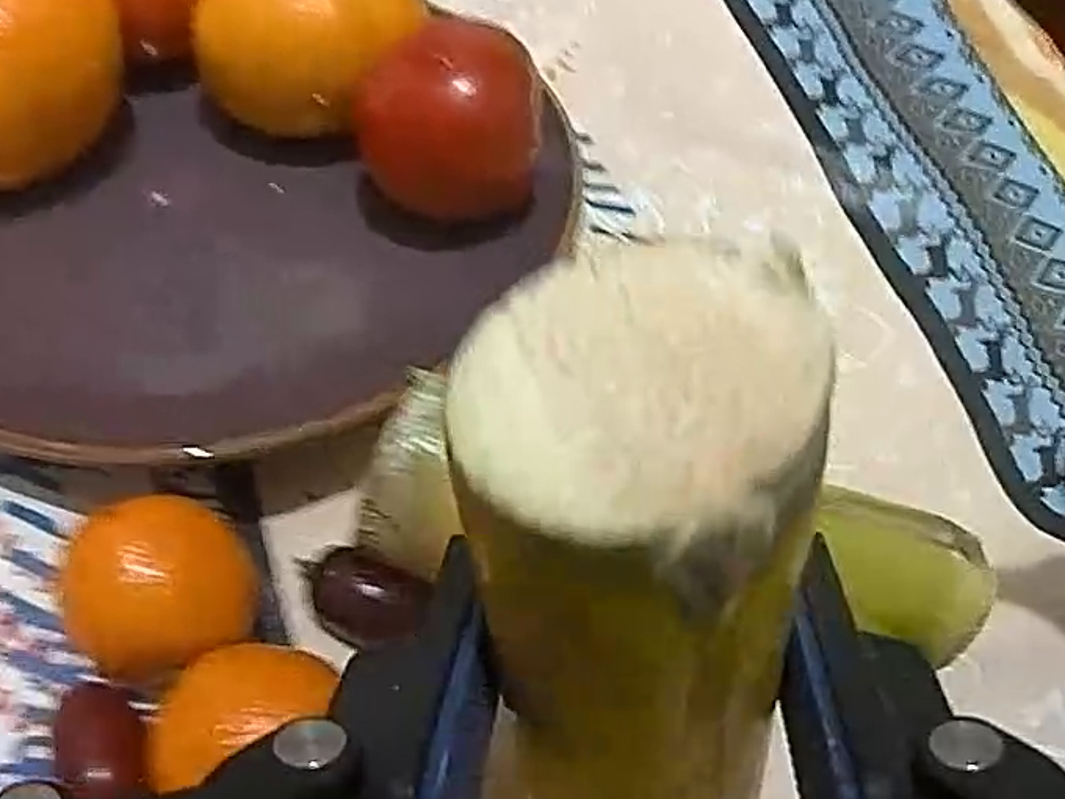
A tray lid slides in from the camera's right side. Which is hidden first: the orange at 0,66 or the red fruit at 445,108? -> the red fruit
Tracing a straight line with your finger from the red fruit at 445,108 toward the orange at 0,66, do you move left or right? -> left
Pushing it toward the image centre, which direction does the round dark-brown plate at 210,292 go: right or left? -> right
